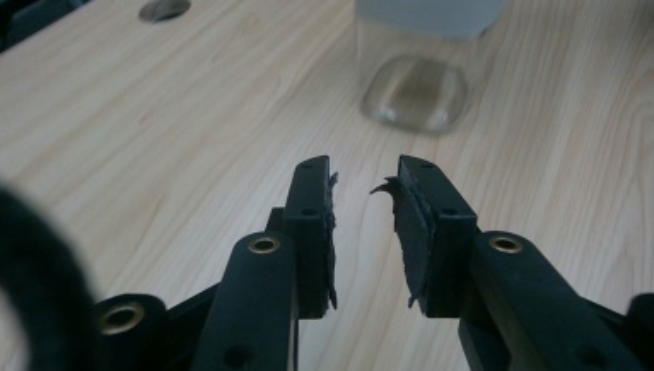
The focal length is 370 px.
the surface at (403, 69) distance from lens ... 0.272 metres
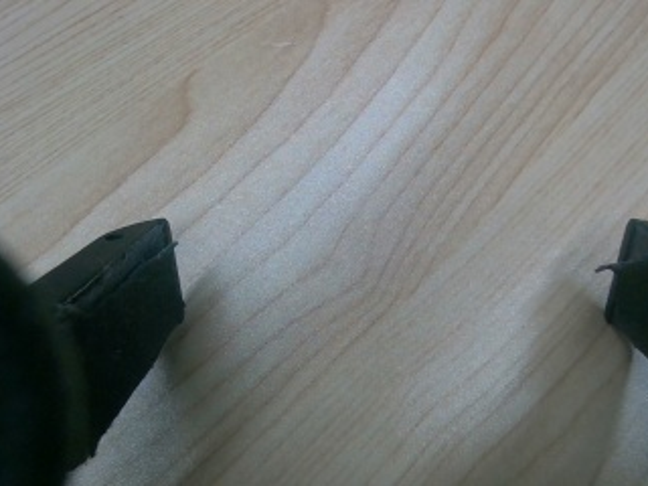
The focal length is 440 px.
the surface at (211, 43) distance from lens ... 0.130 metres
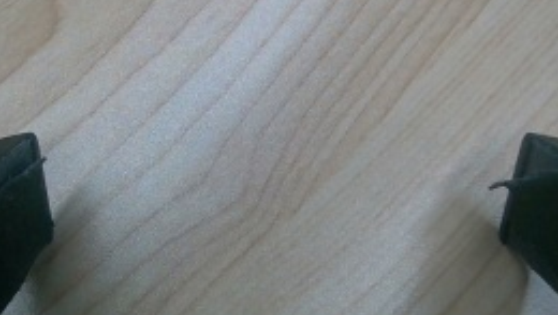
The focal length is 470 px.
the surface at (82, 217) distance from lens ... 0.094 metres
